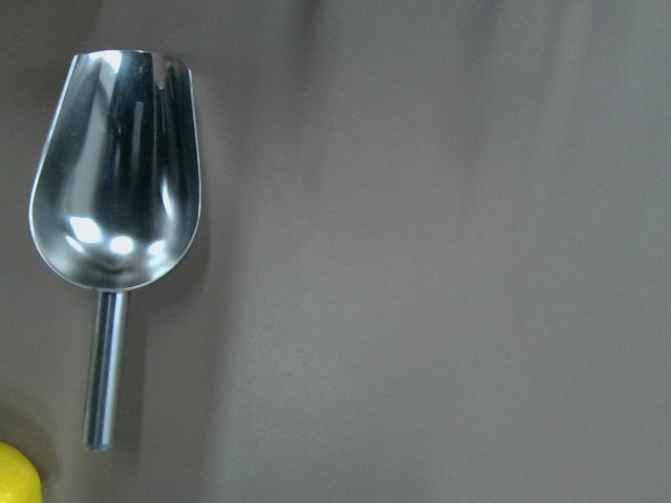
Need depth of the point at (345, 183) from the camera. Approx. 32.1 cm
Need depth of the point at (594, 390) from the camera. Approx. 34.8 cm
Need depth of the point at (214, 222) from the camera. Approx. 32.3 cm
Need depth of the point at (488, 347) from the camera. Approx. 34.2 cm
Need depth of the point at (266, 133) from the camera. Approx. 31.5 cm
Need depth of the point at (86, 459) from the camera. Approx. 34.7 cm
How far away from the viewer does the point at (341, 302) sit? Approx. 33.4 cm
